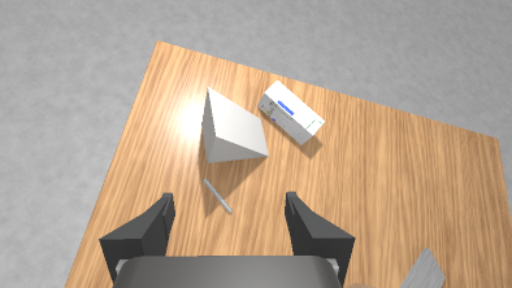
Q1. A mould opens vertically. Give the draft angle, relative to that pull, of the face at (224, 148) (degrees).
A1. 0 degrees.

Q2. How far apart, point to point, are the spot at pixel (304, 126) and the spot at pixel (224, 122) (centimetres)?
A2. 18 cm.

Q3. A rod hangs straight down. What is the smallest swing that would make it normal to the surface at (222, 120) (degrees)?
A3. 48 degrees.

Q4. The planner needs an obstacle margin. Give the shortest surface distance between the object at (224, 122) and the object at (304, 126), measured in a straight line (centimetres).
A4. 2 cm.

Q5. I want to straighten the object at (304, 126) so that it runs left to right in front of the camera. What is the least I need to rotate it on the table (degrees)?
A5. 40 degrees.

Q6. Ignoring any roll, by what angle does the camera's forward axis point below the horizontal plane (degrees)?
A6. 64 degrees.

